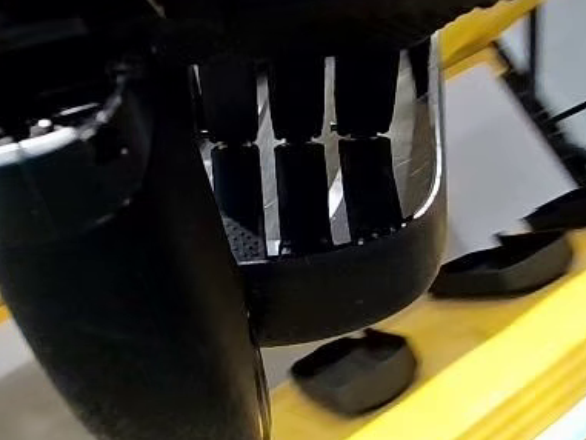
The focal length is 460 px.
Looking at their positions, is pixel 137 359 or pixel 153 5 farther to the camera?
pixel 137 359

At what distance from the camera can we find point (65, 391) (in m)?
0.07

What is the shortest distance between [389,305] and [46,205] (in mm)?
78

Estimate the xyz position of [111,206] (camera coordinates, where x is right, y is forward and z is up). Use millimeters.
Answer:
(-24, 59, 2)

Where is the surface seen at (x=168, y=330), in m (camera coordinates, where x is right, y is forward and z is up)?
(-0.019, 0.071, -0.017)

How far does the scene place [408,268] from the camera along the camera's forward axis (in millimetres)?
105

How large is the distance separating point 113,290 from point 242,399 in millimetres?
38

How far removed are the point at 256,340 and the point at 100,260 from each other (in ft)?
0.16

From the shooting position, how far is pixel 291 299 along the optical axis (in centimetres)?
10.0

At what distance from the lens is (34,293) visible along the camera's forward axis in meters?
0.06

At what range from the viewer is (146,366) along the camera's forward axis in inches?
2.87

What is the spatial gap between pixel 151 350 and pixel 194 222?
0.83 inches

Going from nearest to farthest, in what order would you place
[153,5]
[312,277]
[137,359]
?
[153,5], [137,359], [312,277]

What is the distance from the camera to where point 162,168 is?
0.06 metres

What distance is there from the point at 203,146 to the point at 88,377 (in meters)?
0.06

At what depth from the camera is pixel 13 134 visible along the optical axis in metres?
0.06

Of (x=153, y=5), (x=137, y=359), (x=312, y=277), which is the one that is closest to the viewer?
(x=153, y=5)

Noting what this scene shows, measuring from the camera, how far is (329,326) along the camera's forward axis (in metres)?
0.11

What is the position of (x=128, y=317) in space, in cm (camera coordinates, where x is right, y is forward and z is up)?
(-2.4, 6.7, -1.4)

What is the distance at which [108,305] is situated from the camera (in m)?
0.07

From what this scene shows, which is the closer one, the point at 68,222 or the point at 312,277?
the point at 68,222

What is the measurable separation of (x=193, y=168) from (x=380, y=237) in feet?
0.15

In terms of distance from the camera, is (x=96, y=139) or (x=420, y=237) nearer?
(x=96, y=139)
